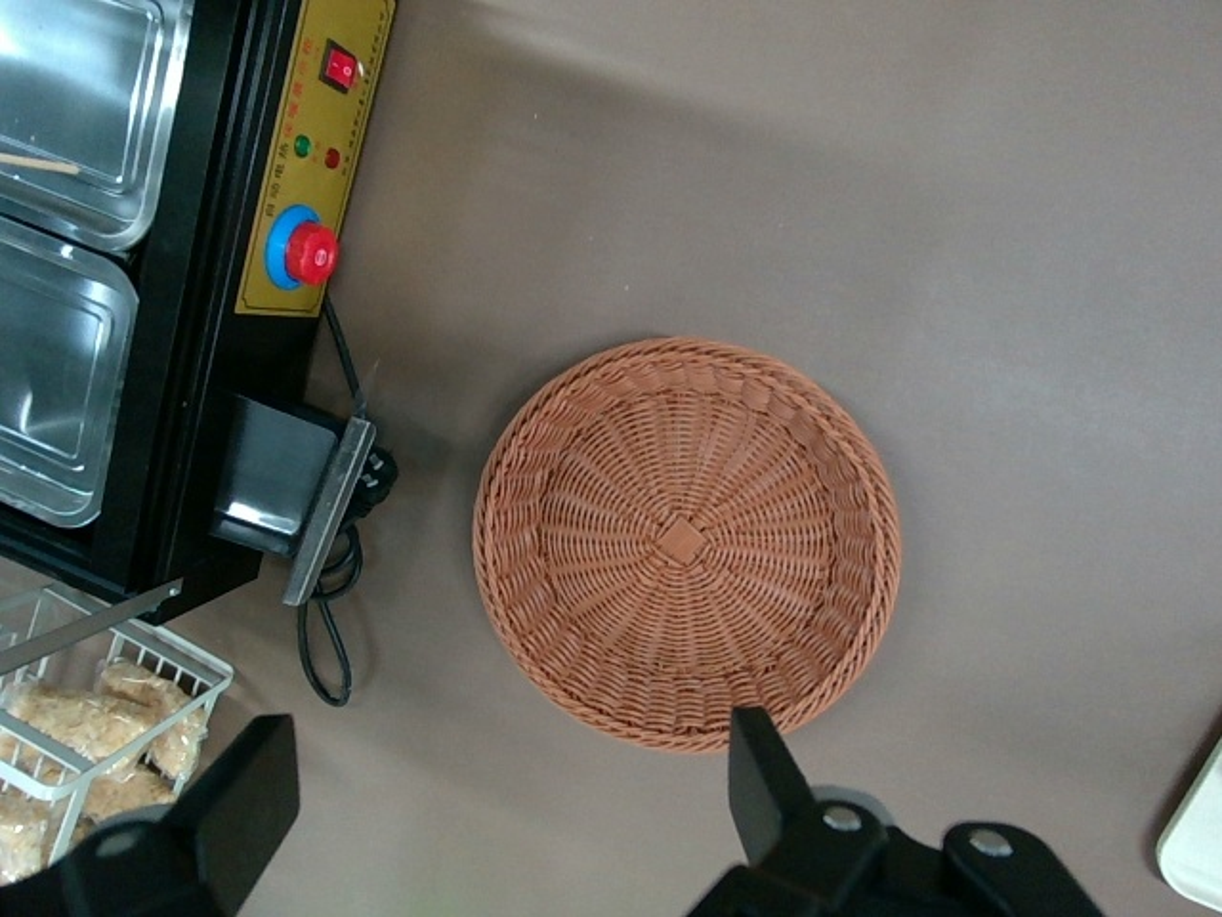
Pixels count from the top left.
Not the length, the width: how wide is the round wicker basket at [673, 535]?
11.4 inches
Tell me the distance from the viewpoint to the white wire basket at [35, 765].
21.9 inches
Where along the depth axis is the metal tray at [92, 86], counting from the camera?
17.7 inches
